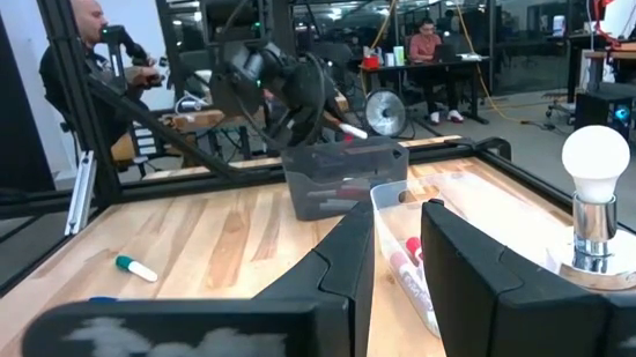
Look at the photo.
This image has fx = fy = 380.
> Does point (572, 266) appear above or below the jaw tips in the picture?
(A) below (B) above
A
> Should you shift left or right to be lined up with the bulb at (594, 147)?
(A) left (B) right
B
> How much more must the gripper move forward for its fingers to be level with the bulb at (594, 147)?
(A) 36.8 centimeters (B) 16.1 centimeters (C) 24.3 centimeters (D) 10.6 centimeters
C
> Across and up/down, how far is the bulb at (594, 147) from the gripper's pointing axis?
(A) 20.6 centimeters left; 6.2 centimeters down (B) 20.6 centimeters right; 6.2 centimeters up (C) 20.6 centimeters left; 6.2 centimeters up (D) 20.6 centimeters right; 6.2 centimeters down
D
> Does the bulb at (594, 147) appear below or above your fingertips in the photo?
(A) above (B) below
A
